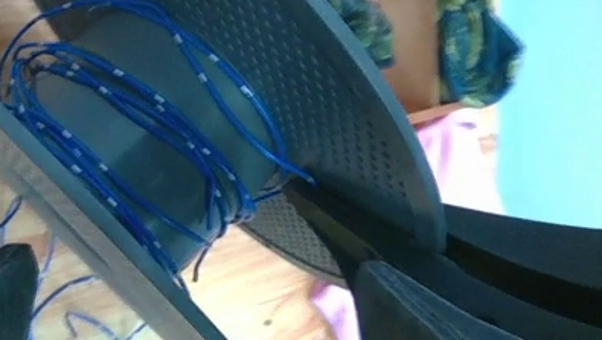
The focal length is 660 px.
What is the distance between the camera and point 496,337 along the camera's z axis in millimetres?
103

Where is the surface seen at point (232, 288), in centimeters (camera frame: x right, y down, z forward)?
(-4.4, 7.5, 41.3)

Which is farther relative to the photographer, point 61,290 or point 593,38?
point 593,38

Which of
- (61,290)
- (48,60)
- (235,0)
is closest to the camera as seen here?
(235,0)

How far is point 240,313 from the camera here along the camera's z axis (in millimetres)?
420

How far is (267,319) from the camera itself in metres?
0.44

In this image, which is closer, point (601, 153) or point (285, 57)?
point (285, 57)

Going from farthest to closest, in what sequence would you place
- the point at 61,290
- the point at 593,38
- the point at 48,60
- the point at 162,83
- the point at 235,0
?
the point at 593,38, the point at 61,290, the point at 48,60, the point at 162,83, the point at 235,0

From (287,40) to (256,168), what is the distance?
5.2cm

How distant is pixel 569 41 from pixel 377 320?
65.8cm

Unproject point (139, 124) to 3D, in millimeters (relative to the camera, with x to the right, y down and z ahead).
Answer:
(-45, -13, 179)

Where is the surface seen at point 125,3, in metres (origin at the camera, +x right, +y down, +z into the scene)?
(-0.051, -0.049, 0.188)

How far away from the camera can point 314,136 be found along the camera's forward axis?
0.605ft

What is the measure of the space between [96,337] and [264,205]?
0.16 m

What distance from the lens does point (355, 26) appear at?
1.244 feet

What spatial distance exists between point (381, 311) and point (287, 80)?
6.8 centimetres

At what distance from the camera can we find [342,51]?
0.494 feet

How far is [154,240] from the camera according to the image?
182mm

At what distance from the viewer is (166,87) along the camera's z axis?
7.10 inches

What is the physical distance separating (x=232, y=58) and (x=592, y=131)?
624 millimetres

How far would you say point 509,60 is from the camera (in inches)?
21.10

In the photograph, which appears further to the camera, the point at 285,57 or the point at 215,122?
the point at 215,122

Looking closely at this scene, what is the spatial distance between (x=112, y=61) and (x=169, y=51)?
0.02 metres
